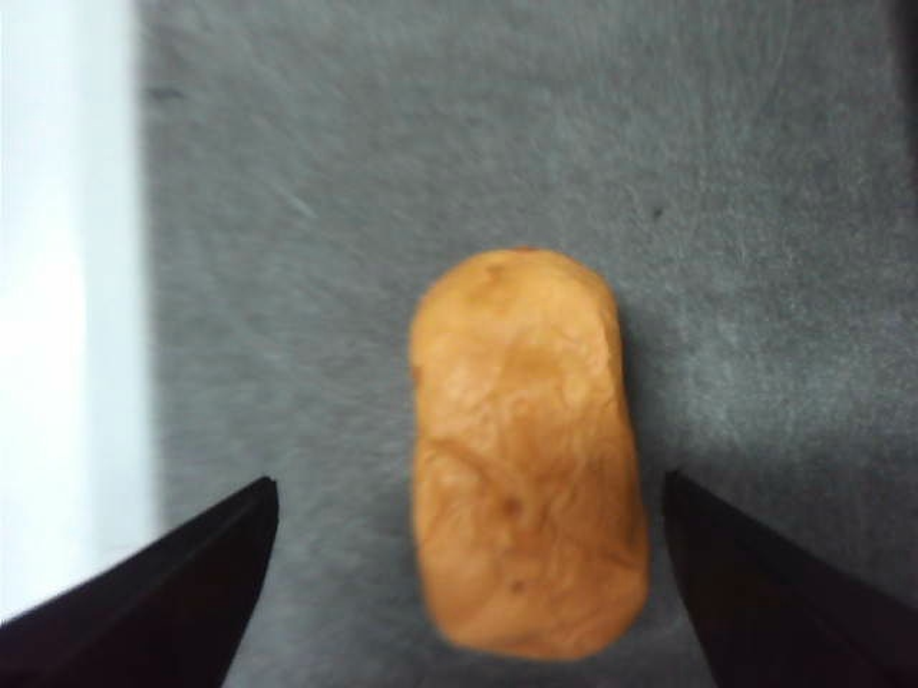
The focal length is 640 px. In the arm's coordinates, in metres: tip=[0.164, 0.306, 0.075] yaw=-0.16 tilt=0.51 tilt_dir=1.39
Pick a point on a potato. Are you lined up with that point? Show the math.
Potato: at (524, 452)
Spot straight below the gripper: (475, 495)
Error right in the image ≈ 0.010 m
Error up in the image ≈ 0.009 m
Image right, in the arm's axes = (cos(yaw), sin(yaw)) = (cos(-0.16), sin(-0.16)) = (0.987, -0.159)
Image up, in the arm's axes = (-sin(yaw), cos(yaw)) = (0.159, 0.987)
Move = error right × image right + error up × image up = 0.010 × (0.987, -0.159) + 0.009 × (0.159, 0.987) = (0.011, 0.007) m
New position = tip + move = (0.164, 0.306) + (0.011, 0.007) = (0.175, 0.313) m
Distance to move = √(0.011² + 0.007²) = 0.013 m
Lined up (within 0.02 m)? 0.013 < 0.02, so yes
